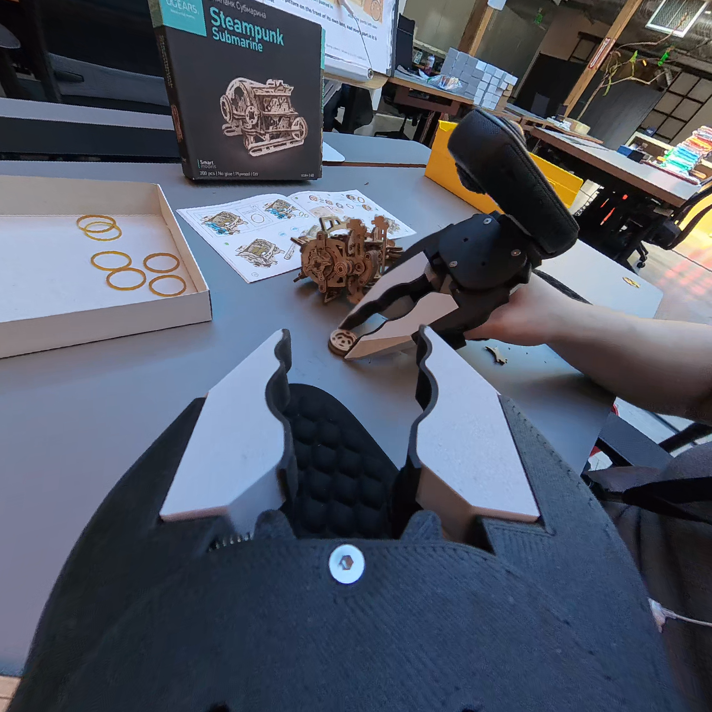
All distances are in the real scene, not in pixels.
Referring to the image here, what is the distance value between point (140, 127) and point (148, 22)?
83.2cm

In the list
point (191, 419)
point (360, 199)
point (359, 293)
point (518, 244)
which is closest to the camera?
point (191, 419)

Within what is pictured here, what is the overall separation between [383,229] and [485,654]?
0.301 m

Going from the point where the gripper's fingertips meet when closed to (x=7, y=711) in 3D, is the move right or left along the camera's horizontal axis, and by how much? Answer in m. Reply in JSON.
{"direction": "left", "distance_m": 0.046}

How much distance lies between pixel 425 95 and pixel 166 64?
280.9 cm

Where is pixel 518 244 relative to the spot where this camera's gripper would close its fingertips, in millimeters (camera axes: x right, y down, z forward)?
(115, -64, 57)

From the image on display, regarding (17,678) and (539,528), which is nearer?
(539,528)

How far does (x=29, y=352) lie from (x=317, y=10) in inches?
21.75

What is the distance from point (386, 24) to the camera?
49.2 centimetres

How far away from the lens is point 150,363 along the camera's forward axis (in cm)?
21.1

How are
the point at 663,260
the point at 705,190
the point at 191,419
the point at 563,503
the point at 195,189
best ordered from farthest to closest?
1. the point at 663,260
2. the point at 705,190
3. the point at 195,189
4. the point at 191,419
5. the point at 563,503

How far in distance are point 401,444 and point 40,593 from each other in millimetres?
200

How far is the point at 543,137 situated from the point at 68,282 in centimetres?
202.7

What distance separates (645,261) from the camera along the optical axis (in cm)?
345.8

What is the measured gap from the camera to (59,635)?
4.6cm

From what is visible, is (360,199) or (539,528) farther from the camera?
(360,199)

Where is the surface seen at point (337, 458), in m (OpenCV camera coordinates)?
(-0.011, 0.064, 0.187)

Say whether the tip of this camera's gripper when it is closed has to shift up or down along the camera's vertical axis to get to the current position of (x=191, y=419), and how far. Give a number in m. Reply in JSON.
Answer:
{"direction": "down", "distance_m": 0.032}

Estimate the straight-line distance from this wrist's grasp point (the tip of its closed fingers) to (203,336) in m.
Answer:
0.148

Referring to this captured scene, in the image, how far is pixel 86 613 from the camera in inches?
1.89

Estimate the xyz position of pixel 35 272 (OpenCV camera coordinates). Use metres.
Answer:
(-0.248, -0.065, 0.231)

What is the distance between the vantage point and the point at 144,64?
95.3 cm

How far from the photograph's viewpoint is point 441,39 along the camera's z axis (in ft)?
15.641

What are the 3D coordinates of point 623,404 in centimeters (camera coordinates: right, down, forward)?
(147.5, 26.8, 164.4)

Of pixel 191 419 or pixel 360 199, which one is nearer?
pixel 191 419

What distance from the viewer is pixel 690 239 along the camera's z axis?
15.846ft

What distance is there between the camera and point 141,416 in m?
0.187
